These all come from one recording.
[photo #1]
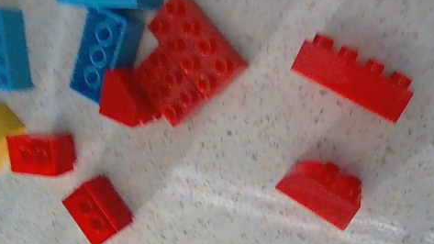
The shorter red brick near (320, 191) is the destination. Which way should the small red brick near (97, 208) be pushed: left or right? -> Right.
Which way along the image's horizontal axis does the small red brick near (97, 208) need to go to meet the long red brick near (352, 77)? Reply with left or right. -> Right.
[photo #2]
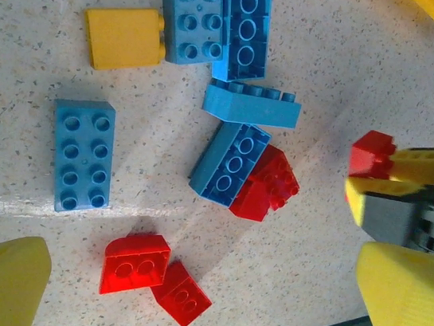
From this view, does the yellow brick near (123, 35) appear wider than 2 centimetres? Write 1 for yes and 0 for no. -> 1
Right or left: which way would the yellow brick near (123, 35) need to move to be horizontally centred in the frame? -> Right.
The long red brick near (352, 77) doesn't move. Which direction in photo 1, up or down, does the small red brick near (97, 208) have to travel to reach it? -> Up.
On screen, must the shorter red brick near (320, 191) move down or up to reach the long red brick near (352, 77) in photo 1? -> Up.
